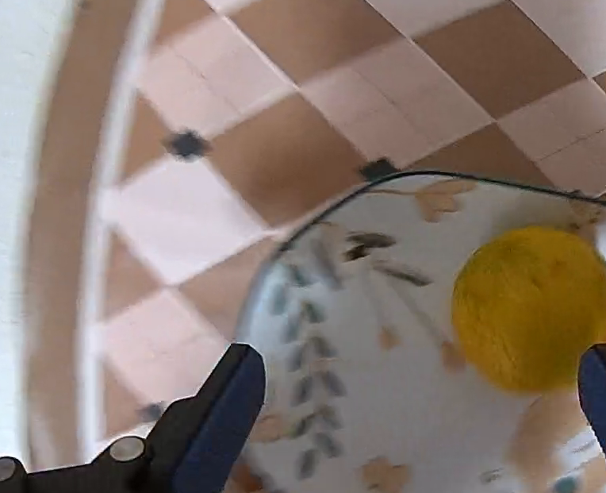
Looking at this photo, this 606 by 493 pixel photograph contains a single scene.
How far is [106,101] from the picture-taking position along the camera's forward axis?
0.680ft

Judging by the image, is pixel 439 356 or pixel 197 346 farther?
pixel 197 346

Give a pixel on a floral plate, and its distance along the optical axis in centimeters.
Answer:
(382, 391), 18.6 centimeters

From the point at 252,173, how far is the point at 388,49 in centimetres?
7.7

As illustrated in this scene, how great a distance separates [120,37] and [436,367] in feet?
0.669

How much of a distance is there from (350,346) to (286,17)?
0.140 metres

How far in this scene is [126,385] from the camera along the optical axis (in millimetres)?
210

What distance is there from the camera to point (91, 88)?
0.209 meters

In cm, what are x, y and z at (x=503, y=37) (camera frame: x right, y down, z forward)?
(8.3, -9.1, 18.3)

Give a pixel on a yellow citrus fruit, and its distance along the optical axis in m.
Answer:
(532, 307), 0.130 m

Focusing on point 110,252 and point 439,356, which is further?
point 110,252

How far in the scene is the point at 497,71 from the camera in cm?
18.3

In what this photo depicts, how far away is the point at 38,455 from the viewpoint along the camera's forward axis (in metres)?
0.220

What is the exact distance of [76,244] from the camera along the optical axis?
0.693ft

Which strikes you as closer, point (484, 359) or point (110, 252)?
point (484, 359)

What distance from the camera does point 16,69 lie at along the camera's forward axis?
0.216 m

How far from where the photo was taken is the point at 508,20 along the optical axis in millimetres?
182

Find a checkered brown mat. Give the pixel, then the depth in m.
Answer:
(382, 58), 0.190 m

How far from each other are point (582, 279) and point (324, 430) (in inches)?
4.54

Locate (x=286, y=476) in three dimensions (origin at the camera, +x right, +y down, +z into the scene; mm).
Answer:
(-10, 89, 175)
